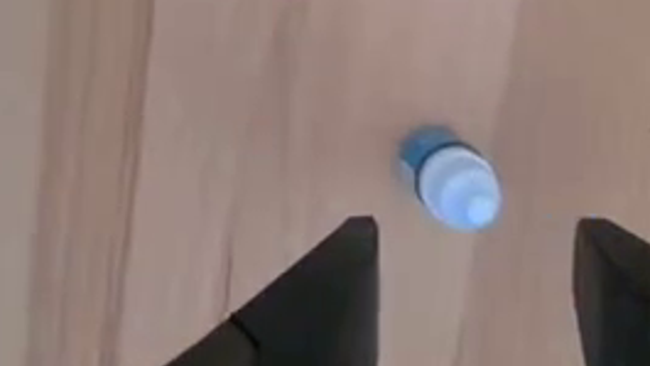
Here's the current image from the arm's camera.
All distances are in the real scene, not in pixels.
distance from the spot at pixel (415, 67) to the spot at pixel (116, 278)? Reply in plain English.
Straight-line distance, the spot at pixel (415, 67) to the spot at pixel (116, 278): 0.095m.
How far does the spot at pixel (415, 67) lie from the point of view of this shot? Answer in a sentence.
From the lens, the spot at pixel (415, 67) is about 0.207m away.
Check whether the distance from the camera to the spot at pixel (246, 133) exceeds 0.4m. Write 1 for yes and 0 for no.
0
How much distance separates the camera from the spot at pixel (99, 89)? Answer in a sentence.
The spot at pixel (99, 89) appears at a camera distance of 0.201m.
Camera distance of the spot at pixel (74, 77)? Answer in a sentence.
Judging by eye, the spot at pixel (74, 77) is 0.200m from the camera.
